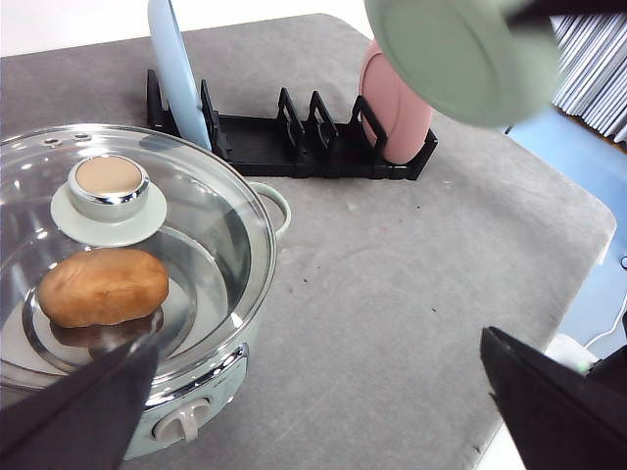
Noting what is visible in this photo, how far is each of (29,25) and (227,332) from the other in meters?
0.619

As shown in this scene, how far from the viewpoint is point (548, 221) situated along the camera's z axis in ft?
2.503

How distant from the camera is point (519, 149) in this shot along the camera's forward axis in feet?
3.013

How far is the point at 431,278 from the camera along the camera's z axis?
0.589 metres

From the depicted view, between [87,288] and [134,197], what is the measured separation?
10.0 centimetres

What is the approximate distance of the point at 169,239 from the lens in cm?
43.8

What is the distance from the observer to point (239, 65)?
2.702 ft

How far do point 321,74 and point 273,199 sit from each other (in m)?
0.539

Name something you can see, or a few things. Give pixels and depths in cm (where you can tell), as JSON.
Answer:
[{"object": "potato", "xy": [103, 286], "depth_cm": 33.9}, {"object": "black rack", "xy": [294, 147], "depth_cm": 64.6}, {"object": "blue plate", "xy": [176, 69], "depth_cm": 46.7}, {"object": "glass lid", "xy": [127, 245]}, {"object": "pink plate", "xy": [392, 113], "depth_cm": 62.5}]

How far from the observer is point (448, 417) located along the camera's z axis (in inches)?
18.10

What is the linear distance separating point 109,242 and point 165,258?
0.153 metres

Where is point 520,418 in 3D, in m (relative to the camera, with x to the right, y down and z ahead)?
(0.040, 0.038, 0.091)

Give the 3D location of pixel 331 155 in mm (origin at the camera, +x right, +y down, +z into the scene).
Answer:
(8, -116, 651)

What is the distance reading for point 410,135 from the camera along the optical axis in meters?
0.620

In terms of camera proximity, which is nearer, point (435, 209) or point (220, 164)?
point (220, 164)

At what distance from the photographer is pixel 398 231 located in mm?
636

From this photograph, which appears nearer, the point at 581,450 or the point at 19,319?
the point at 581,450

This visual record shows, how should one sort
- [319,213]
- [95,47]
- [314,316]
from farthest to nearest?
[95,47] → [319,213] → [314,316]
